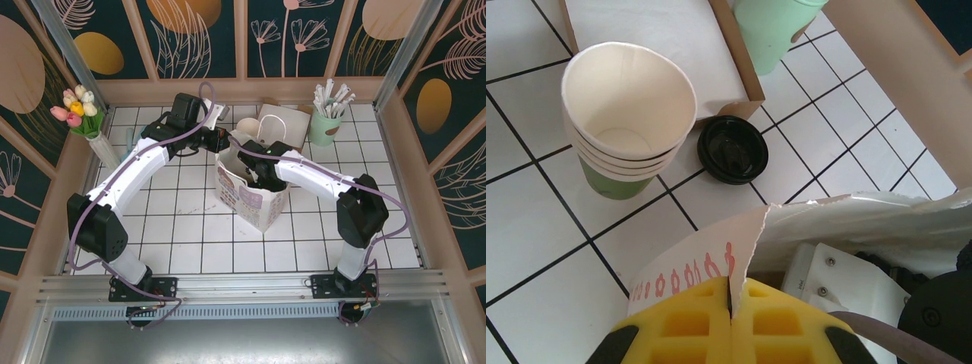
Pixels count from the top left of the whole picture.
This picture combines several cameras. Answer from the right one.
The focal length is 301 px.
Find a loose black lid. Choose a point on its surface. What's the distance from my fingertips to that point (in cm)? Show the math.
Where the fingertips would meet: at (731, 293), depth ≈ 9.4 cm
Loose black lid: at (732, 150), depth ≈ 38.7 cm
Ahead = object depth − fingertip depth = 38.7 − 9.4 = 29.3 cm
Right of the fingertips ≈ 0.6 cm
Down from the fingertips ≈ -7.7 cm
Distance = √(ahead² + right² + down²) = √(29.3² + 0.6² + (-7.7)²) = 30.3 cm
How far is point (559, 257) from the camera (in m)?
0.288
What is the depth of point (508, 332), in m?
0.254
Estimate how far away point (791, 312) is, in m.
0.071
